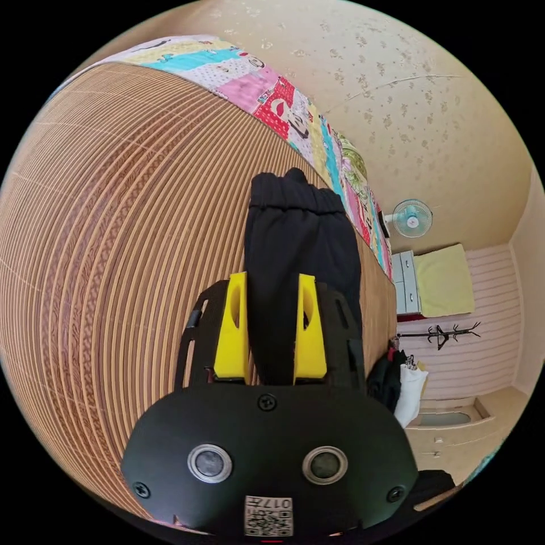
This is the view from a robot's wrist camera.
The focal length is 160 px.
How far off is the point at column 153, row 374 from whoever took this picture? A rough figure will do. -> 0.12 m
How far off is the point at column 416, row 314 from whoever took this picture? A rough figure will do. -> 1.79 m
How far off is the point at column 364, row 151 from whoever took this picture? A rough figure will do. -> 0.87 m
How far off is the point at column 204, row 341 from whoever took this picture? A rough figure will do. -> 0.07 m
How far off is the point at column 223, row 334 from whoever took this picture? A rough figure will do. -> 0.08 m
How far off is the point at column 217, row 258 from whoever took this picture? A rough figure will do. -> 0.19 m
